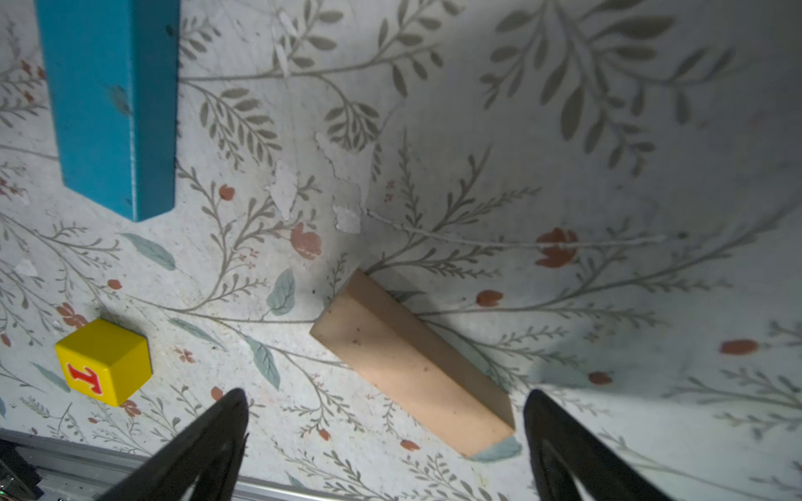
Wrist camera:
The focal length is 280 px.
### Is the yellow cube at a distance of less than 10 inches from the tips of the gripper fingers? Return JSON.
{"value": true}

